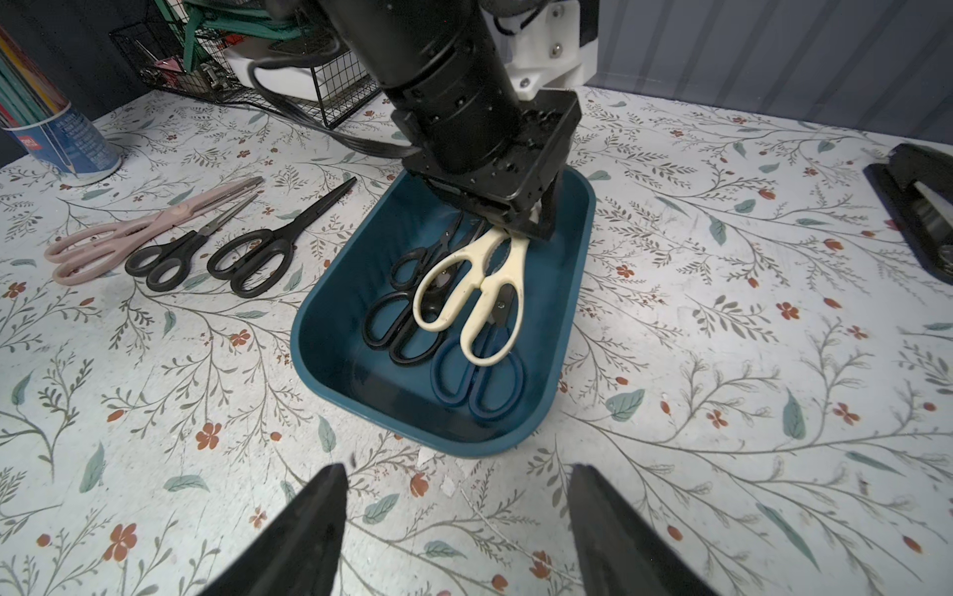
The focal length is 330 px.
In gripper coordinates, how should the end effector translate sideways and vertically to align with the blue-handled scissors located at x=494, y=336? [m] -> 0.024 m to the right; 0.059 m down
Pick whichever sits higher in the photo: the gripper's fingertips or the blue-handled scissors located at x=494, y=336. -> the blue-handled scissors located at x=494, y=336
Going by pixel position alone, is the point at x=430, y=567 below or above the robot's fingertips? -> below
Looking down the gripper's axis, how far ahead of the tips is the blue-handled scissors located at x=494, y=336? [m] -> 0.159 m
